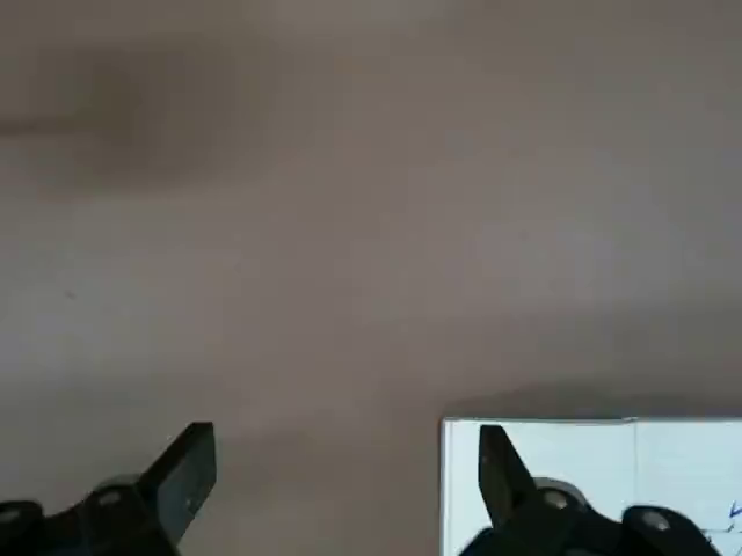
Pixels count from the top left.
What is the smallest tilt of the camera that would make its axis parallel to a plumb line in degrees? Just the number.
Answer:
6
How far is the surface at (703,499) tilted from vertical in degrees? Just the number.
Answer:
90
